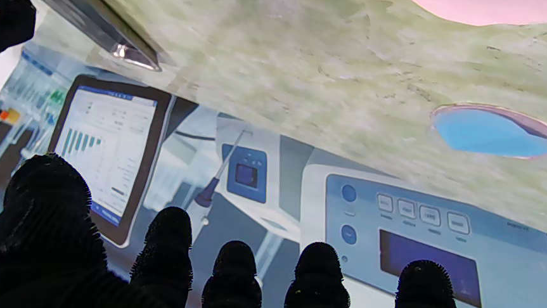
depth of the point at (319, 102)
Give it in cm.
35.8 centimeters
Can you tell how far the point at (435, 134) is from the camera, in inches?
12.6 inches
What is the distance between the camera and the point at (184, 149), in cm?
74.6 centimeters
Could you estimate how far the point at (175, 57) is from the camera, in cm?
41.4 centimeters
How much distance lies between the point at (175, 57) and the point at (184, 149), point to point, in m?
0.357 meters
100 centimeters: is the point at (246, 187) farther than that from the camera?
No
